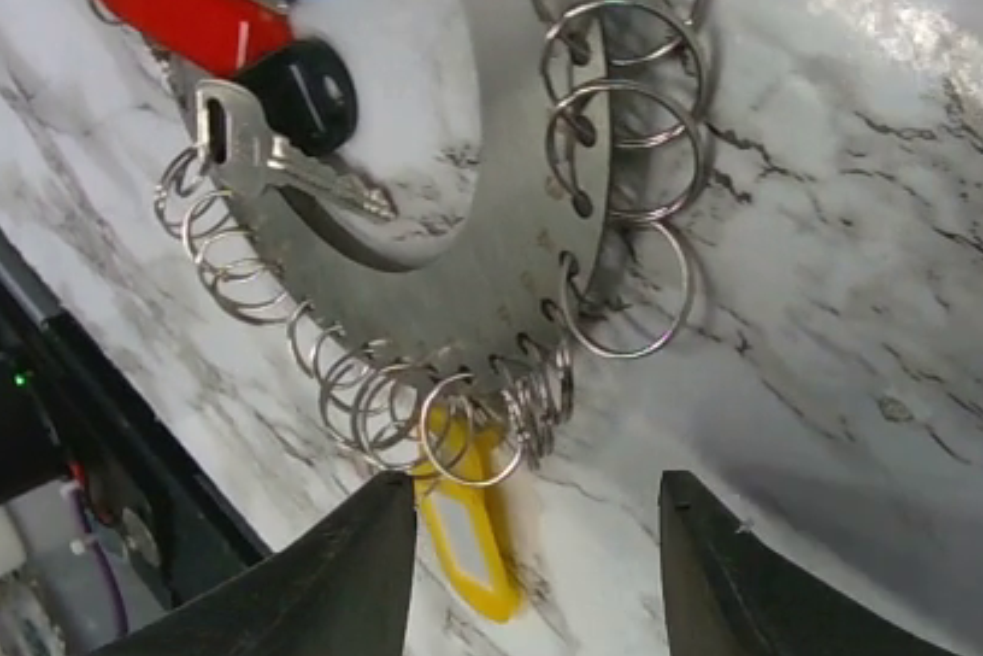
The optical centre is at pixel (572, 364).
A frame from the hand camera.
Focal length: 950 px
(1) Give the coordinates of the silver key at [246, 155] relative to where the fingertips meet when the gripper is closed, in inches, camera axes x right, y down, z forward.
Solution: (-2.5, -2.5, 2.1)
(2) In the camera's frame, with x right, y down, z forward, what is the (x, y, z) position of the red tag in inches?
Solution: (-3.1, -2.8, 7.4)
